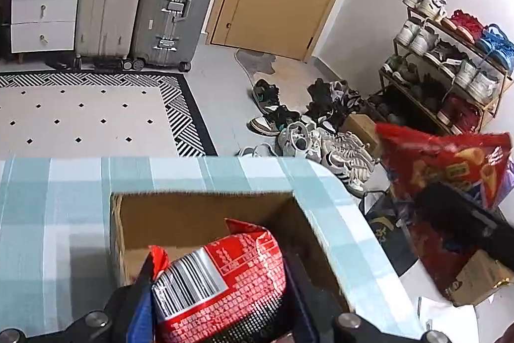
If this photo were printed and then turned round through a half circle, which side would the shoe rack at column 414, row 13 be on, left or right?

Left

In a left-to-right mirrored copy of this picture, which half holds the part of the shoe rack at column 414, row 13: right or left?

Left

